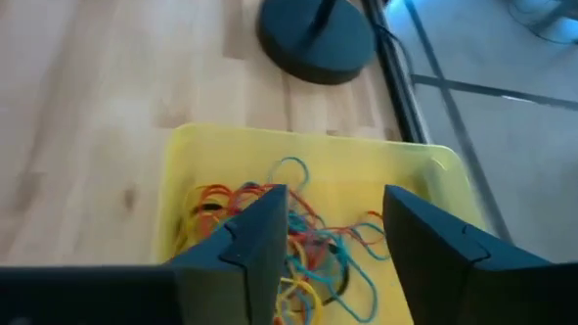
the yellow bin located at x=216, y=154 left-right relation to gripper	left
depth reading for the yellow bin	0.25 m
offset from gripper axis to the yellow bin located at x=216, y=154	left 0.09 m; down 0.04 m
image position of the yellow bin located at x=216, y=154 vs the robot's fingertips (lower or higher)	higher
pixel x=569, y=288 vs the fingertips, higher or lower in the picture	lower
